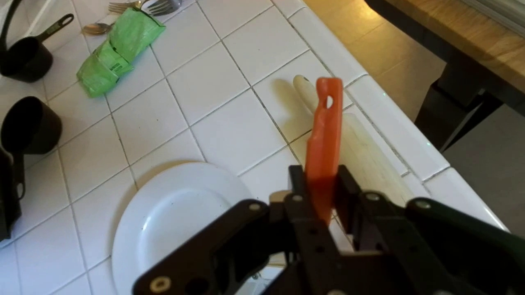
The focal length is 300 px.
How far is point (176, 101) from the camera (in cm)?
48.2
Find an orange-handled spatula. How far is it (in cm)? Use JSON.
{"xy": [323, 152], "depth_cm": 15.8}
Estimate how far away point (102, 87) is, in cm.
51.7
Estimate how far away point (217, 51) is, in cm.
49.3
